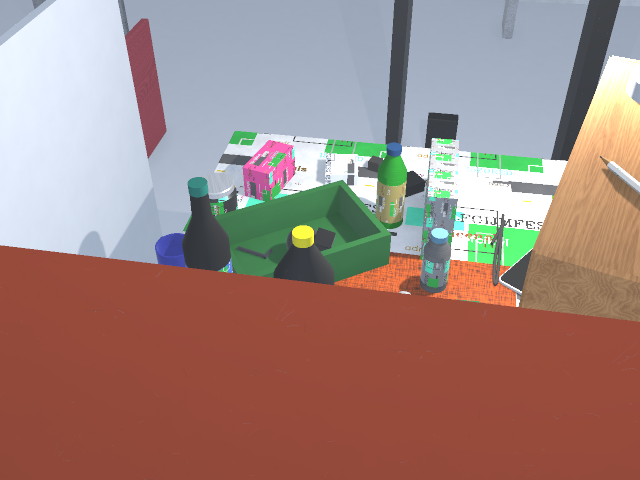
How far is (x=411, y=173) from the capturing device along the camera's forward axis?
5.160ft

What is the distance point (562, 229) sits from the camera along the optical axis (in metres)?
0.72

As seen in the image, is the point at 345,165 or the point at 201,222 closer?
the point at 201,222

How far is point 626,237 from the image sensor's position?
711 millimetres

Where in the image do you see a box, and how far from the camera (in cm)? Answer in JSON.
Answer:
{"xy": [269, 170], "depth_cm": 149.9}

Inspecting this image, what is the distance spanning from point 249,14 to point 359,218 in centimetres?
314.4

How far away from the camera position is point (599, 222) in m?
0.73

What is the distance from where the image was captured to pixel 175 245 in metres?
1.29

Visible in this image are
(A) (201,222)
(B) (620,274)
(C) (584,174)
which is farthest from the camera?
(A) (201,222)

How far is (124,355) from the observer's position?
61.8 cm

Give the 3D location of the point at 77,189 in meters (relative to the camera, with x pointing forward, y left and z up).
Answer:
(1.528, 0.524, 0.109)

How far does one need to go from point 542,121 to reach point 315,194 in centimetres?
213.1

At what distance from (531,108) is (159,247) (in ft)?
8.28

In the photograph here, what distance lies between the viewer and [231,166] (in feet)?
5.41

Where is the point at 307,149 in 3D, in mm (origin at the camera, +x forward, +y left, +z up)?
(1704, 30, 218)

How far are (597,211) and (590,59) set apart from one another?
4.694 ft

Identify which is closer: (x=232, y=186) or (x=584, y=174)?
(x=584, y=174)

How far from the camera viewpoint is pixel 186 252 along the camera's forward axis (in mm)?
1127
